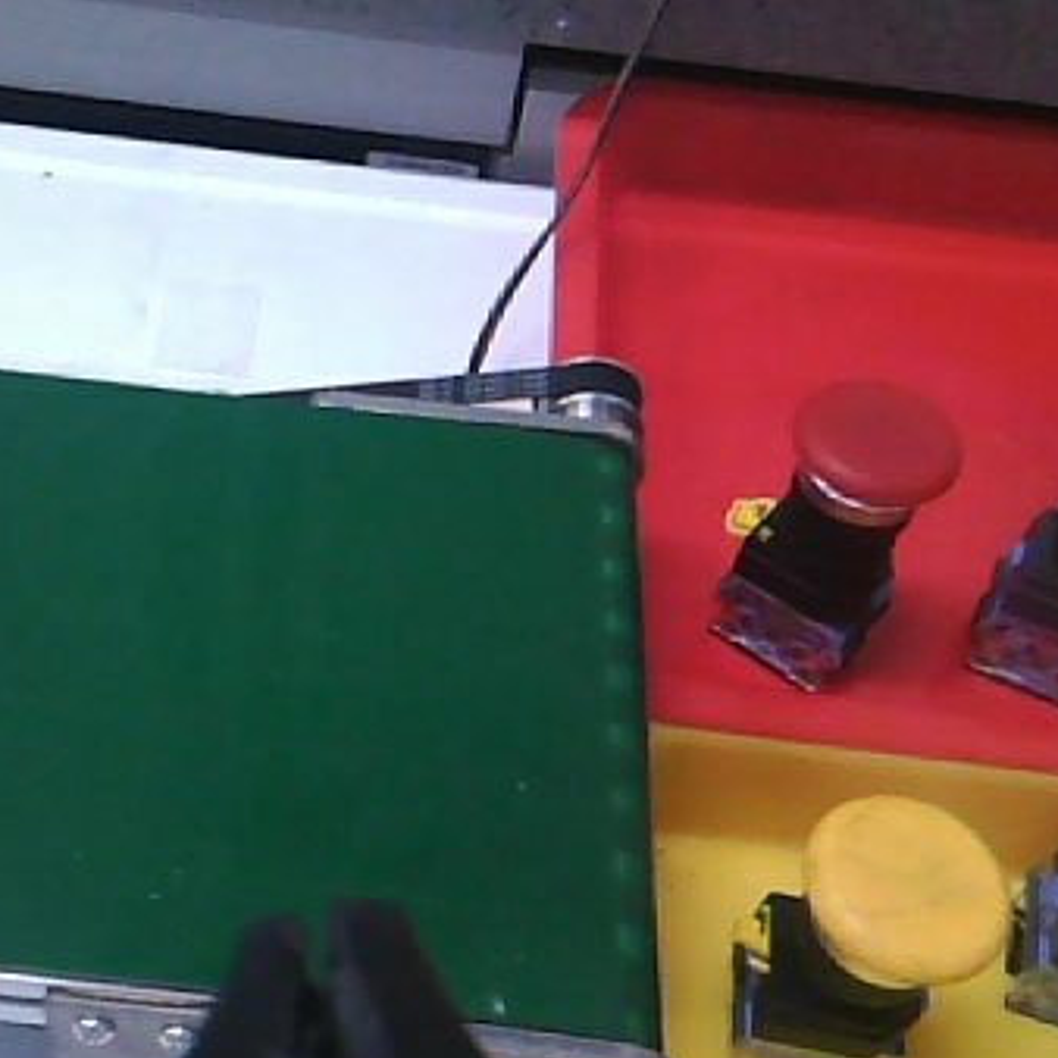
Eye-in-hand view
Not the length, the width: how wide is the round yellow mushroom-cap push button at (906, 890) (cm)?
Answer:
3.7
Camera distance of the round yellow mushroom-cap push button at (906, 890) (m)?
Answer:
0.287
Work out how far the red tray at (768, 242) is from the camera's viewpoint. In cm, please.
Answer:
51.7
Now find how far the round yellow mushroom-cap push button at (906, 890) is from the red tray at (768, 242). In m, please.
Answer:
0.292
